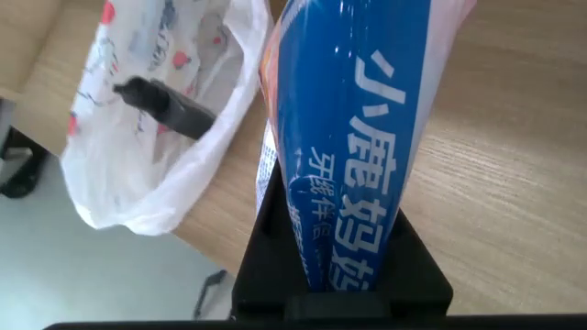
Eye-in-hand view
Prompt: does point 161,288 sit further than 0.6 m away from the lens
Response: Yes.

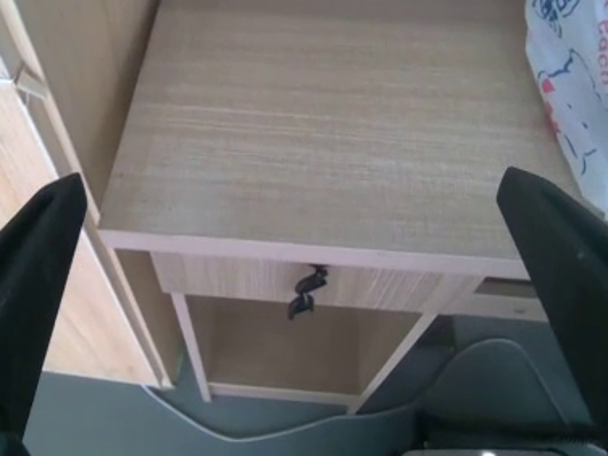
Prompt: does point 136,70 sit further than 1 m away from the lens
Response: No.

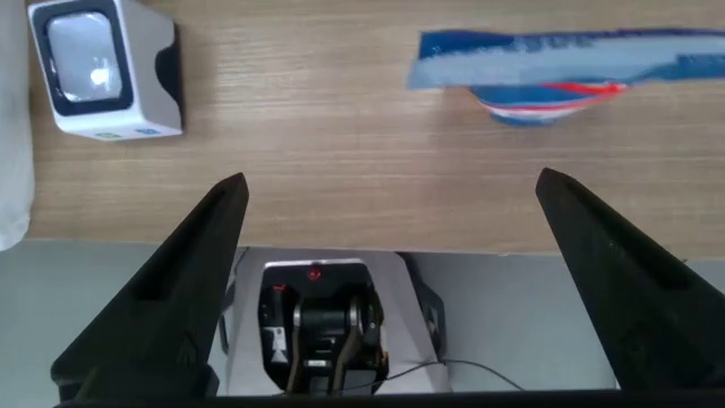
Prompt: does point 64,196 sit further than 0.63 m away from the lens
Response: No.

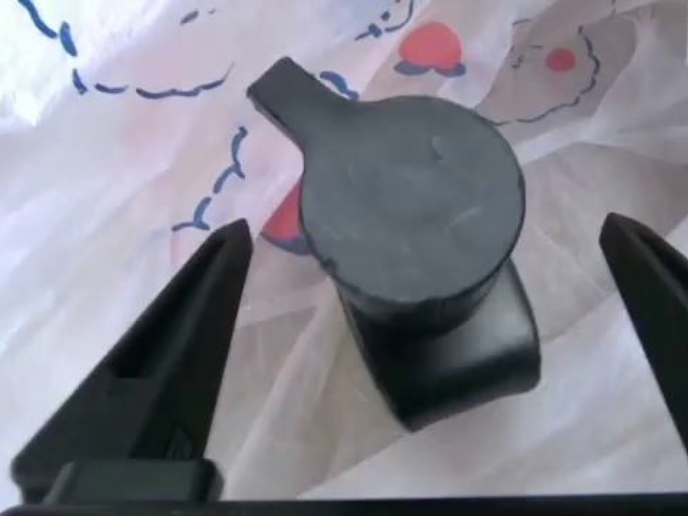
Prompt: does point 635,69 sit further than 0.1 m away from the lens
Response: Yes.

